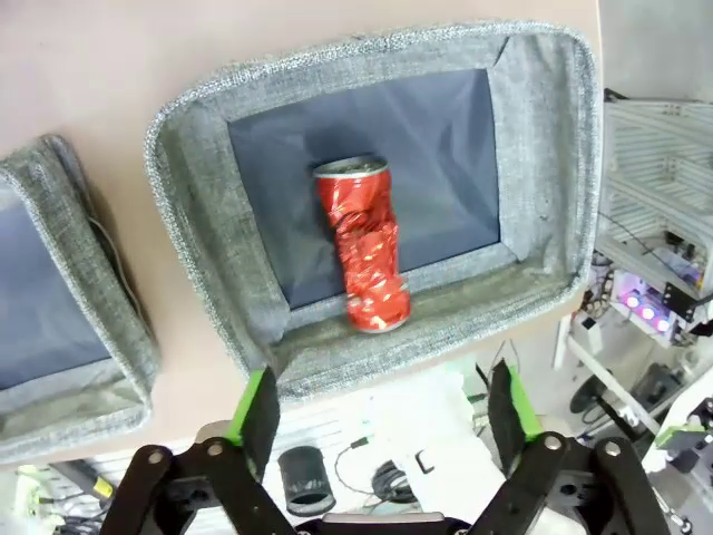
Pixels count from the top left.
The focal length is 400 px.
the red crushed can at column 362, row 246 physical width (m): 0.04
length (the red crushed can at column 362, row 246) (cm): 13
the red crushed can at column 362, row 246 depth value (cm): 27
